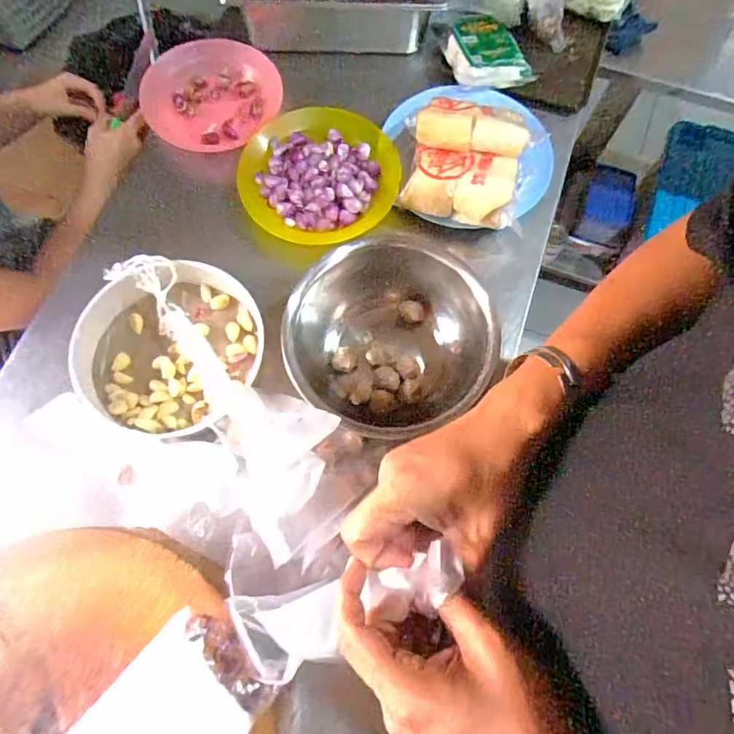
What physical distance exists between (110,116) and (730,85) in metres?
1.106

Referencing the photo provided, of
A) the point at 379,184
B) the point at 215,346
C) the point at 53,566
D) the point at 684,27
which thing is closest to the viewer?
the point at 53,566

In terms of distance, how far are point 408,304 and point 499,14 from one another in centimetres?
47.7

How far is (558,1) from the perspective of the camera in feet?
2.405

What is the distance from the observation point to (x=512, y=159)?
63.4 cm

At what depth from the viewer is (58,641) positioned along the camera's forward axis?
0.449 metres

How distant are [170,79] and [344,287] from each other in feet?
1.392

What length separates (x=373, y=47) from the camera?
0.751 meters

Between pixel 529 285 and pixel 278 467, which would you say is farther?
pixel 529 285

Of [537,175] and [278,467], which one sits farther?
[537,175]

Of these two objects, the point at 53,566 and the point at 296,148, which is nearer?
the point at 53,566

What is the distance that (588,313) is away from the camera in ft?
1.288

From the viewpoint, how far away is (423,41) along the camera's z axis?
0.739 metres

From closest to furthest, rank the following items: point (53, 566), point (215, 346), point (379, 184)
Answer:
point (53, 566)
point (215, 346)
point (379, 184)

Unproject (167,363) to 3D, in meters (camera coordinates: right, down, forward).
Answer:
(-0.241, -0.004, 0.591)

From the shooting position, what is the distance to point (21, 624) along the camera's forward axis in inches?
17.72

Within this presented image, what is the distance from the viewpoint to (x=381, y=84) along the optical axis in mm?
812

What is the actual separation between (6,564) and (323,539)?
29.7cm

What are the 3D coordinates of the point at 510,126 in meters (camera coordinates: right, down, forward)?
(0.183, -0.308, 0.628)

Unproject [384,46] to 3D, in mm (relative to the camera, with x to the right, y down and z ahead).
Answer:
(27, -489, 747)

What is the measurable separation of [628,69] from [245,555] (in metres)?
1.011

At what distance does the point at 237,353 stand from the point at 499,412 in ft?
1.230

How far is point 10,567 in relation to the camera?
46.1 centimetres
